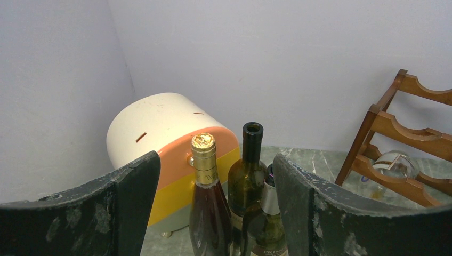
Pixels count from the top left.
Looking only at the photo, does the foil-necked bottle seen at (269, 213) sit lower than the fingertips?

yes

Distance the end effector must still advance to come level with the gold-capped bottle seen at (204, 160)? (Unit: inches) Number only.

2.3

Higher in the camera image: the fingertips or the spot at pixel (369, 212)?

the fingertips

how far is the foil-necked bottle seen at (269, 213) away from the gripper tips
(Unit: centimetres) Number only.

18.8

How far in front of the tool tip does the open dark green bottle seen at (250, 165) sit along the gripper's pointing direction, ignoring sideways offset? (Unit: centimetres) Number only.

10.0

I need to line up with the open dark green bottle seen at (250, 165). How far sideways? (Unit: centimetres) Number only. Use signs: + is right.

4.4

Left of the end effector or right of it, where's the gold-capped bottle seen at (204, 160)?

left

